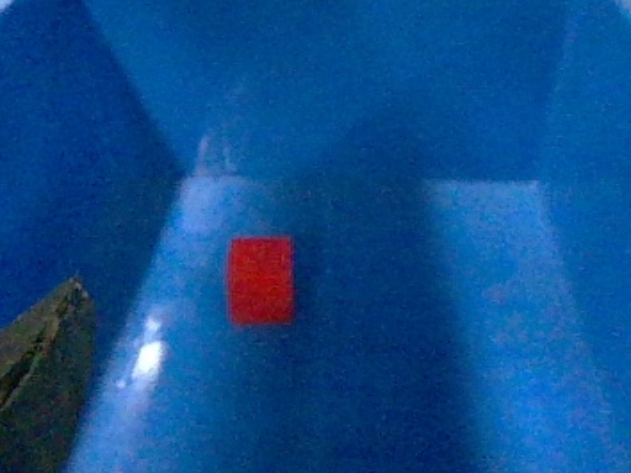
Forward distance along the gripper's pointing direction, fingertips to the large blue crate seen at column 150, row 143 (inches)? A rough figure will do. about 15 inches
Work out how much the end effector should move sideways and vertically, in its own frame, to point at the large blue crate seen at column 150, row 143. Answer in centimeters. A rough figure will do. 14 centimeters to the left, then 18 centimeters down
